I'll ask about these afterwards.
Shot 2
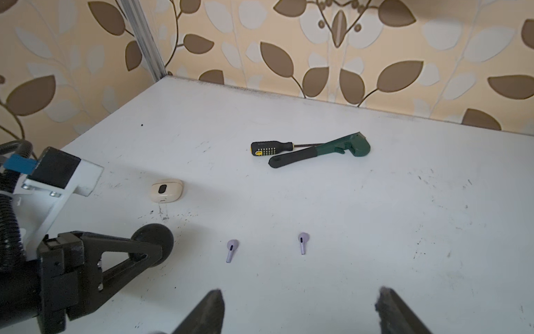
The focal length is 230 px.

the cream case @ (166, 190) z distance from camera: 18 inches
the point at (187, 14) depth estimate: 28 inches
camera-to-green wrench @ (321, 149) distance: 20 inches
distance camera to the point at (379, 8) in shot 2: 19 inches
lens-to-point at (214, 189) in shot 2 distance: 19 inches
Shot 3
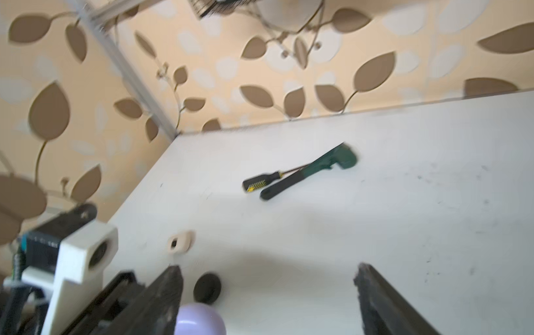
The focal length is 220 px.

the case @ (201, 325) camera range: 7 inches
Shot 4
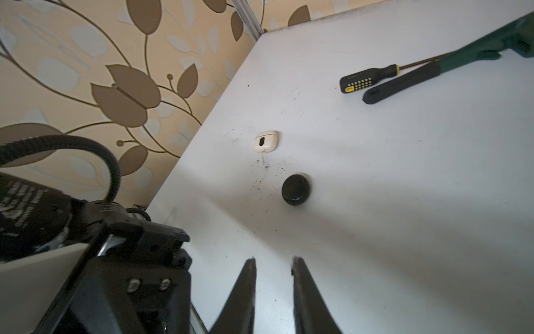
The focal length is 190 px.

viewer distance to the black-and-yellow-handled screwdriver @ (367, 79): 13 inches
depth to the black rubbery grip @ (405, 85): 12 inches
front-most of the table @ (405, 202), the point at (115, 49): the table @ (405, 202)
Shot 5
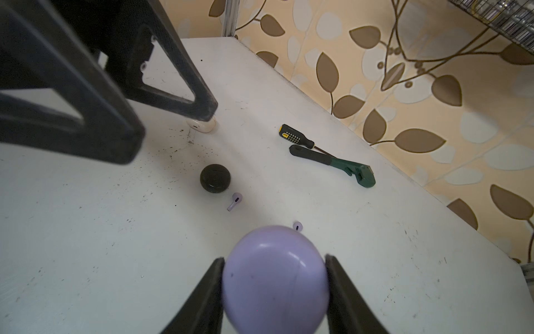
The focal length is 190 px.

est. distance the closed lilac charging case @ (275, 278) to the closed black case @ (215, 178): 10 inches
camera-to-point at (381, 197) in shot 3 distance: 16 inches
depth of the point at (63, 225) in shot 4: 6 inches
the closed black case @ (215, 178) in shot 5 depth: 12 inches
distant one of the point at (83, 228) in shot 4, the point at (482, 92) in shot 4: the point at (482, 92) in shot 4
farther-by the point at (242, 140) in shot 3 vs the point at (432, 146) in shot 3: 10 inches
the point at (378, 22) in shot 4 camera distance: 16 inches
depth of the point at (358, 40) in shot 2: 22 inches
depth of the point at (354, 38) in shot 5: 21 inches
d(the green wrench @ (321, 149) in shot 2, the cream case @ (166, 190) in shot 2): 12 inches
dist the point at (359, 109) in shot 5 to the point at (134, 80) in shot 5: 24 inches
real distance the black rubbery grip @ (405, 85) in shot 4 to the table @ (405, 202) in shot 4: 7 inches
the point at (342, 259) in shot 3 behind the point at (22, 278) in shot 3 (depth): 8 inches
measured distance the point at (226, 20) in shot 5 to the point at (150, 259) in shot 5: 31 inches
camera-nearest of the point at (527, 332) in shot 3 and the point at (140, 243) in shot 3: the point at (527, 332) in shot 3
